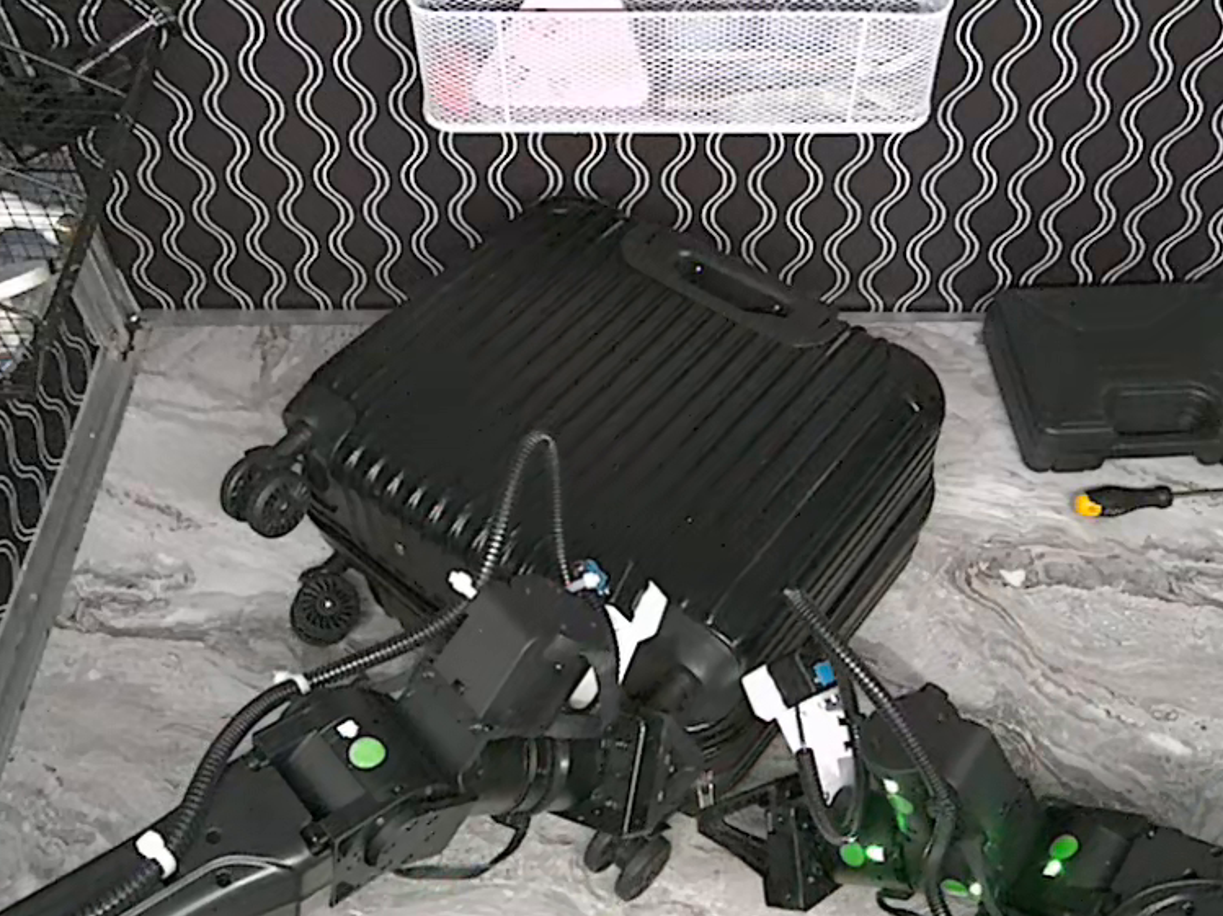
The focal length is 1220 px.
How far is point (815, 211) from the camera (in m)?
1.170
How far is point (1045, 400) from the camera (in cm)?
109.0
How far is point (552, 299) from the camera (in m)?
0.942
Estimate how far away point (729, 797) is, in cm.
76.8
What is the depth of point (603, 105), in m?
0.915
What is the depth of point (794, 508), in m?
0.806
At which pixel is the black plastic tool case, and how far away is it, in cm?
(1081, 374), 111.6 cm
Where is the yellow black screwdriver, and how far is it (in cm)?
(1088, 502), 106.4 cm
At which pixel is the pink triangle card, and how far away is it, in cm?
(572, 44), 87.5 cm
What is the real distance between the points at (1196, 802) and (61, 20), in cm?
109.9
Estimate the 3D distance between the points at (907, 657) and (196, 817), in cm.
63.7
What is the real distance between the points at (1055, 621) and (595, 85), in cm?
57.0
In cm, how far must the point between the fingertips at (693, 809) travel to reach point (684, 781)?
8.2
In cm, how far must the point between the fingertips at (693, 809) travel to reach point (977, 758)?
23.5
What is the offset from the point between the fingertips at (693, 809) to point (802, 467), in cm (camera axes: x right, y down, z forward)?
7.5, -22.3, 2.7
